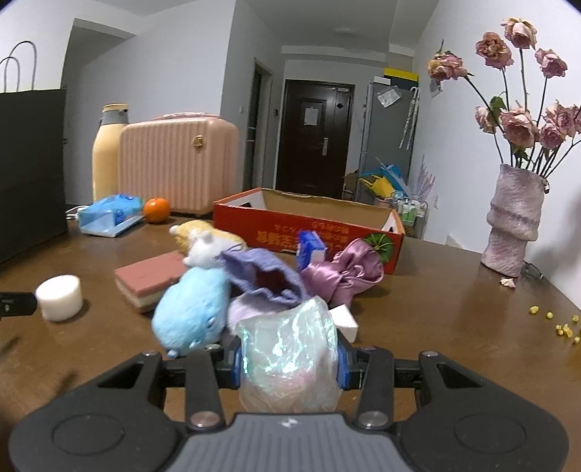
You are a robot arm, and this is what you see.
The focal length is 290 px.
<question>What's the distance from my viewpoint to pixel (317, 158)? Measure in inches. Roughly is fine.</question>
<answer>Approximately 191 in.</answer>
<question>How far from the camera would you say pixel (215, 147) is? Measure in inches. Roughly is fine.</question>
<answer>Around 24 in.</answer>
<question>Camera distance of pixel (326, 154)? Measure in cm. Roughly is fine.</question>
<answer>I'd say 481 cm.</answer>
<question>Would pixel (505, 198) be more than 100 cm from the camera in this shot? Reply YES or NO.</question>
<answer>NO</answer>
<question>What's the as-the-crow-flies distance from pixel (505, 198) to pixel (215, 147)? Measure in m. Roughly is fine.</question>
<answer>Best guess: 0.65 m.</answer>
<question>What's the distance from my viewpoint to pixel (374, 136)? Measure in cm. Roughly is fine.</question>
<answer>Roughly 290 cm from the viewpoint.</answer>
